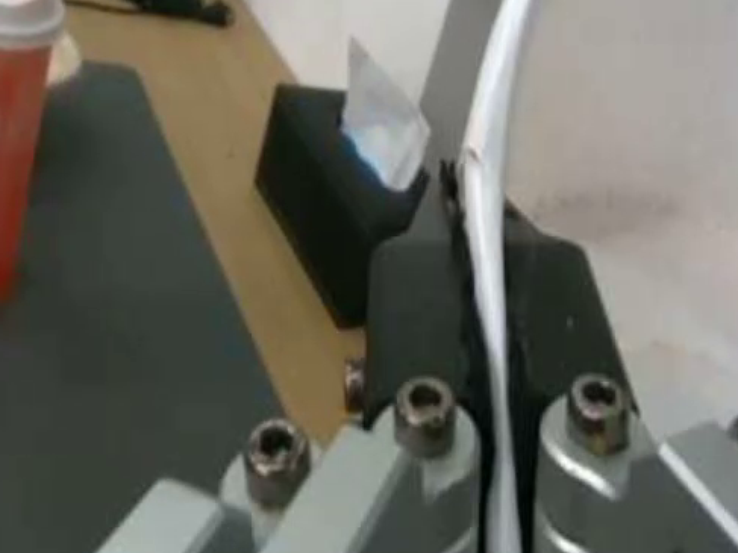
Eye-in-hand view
### Find the depth of the surface at (x=25, y=482).
Approximately 51.3 cm.

### depth of the surface at (x=229, y=347)
Close to 66.6 cm.

### Tell me the distance from the viewpoint to the surface at (x=487, y=494).
Roughly 10.0 cm from the viewpoint.

### For the surface at (x=87, y=412) and the surface at (x=229, y=524), how much farther from the camera is the first?
That's about 48.9 cm.

### Q: distance between the surface at (x=229, y=524) and the surface at (x=487, y=494)?
Estimated: 3.8 cm.

### Find the distance between the surface at (x=255, y=281) and the camera.
I'd say 73.9 cm.

### How far is the surface at (x=229, y=347) from the surface at (x=25, y=482)?
It comes to 19.7 cm.

### Check whether the distance from the camera to the surface at (x=437, y=440) exceeds 6 cm. Write 1 for yes and 0 for no.
1

